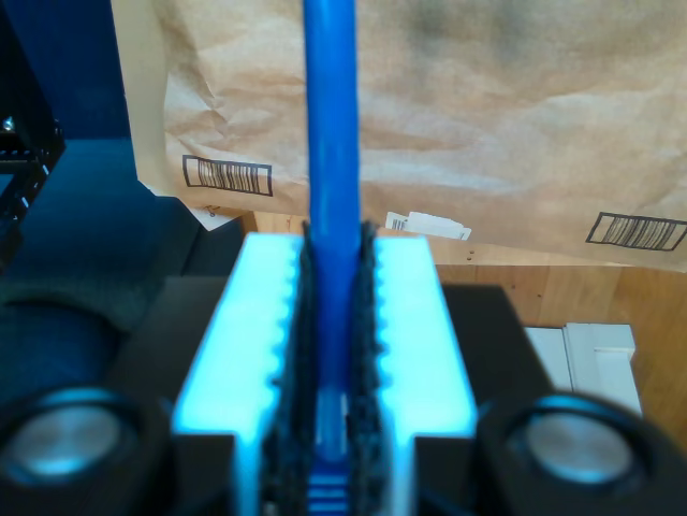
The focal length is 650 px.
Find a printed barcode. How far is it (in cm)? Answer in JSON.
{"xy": [247, 177], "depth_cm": 56.2}
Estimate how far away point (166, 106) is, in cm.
52.9
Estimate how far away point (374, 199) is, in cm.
57.5
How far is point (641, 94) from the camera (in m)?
0.50
